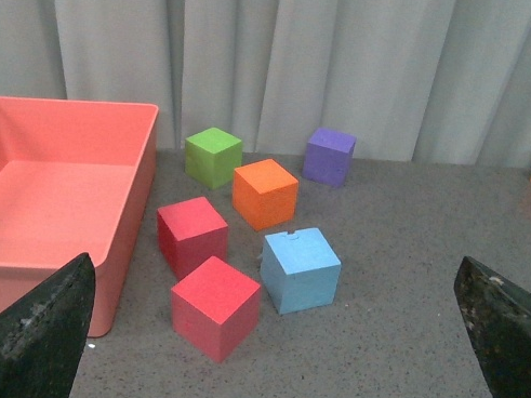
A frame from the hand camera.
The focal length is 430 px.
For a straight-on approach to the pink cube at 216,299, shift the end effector 2.3 cm to the left and 20.6 cm down.
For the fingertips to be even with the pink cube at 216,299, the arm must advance 20.4 cm.
